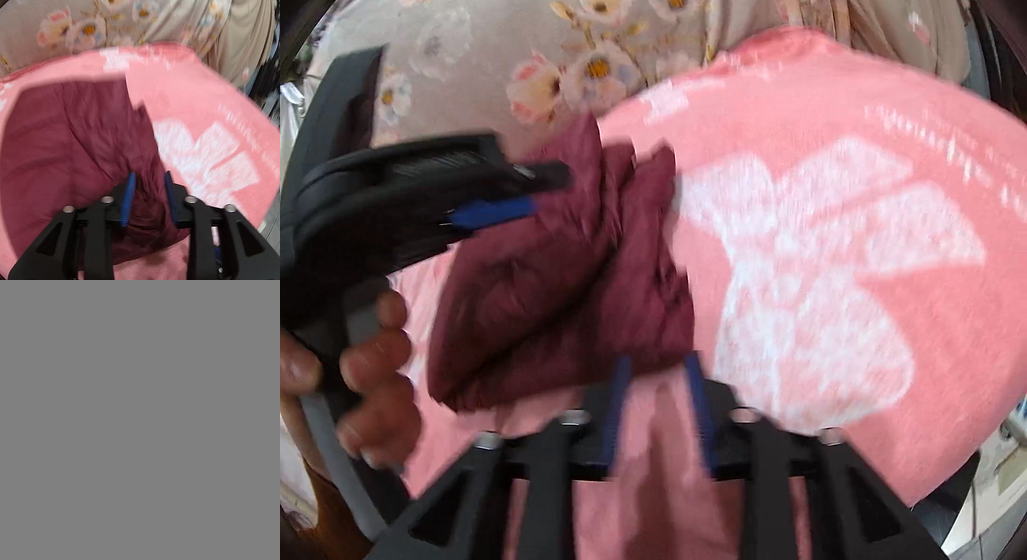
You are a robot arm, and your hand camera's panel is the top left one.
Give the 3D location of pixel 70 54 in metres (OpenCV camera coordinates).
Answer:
(-0.372, -0.444, 0.520)

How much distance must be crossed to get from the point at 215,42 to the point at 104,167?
96.5 centimetres

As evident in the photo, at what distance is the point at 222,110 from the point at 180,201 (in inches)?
15.53

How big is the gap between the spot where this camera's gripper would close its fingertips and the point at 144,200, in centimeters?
5.7

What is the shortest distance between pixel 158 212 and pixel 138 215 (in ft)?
0.08

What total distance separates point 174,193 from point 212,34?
3.165ft

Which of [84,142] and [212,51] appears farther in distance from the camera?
[212,51]

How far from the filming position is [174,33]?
1.983 ft

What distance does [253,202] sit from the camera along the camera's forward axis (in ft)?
0.56

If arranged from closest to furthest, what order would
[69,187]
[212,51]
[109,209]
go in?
[109,209], [69,187], [212,51]

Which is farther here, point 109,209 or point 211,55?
point 211,55

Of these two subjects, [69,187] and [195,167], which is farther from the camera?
[195,167]

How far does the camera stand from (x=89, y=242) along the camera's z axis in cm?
4.2

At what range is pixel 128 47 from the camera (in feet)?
2.04

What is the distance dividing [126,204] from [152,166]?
12.0 cm

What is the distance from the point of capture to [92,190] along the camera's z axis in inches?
6.56

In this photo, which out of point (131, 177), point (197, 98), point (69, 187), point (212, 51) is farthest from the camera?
point (212, 51)

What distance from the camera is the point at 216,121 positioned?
1.031 ft

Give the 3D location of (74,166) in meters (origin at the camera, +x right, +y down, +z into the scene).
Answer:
(-0.103, 0.040, 0.187)

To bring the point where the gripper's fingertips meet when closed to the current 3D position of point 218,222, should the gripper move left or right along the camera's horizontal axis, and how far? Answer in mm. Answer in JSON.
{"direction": "right", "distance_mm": 37}

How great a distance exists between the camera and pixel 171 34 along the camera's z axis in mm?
611

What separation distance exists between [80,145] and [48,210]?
121 millimetres

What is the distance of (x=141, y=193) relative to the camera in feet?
0.56

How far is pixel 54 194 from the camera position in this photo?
148 millimetres

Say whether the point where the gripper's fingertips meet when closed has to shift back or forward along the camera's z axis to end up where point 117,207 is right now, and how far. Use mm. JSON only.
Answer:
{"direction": "back", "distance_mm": 58}

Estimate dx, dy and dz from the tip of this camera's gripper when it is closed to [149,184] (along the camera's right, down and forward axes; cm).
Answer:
(0.5, 2.6, 4.4)

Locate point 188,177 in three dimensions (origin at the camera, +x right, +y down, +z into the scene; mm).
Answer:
(83, 65, 212)
